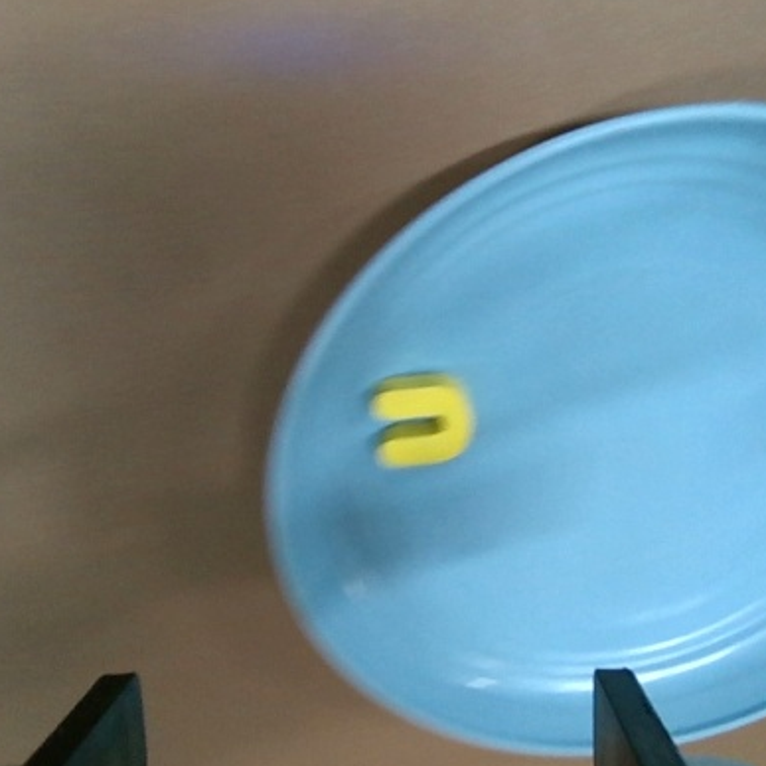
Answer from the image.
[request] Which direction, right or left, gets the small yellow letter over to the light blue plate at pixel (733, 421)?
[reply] right
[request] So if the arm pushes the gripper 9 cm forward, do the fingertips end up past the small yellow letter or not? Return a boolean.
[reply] true
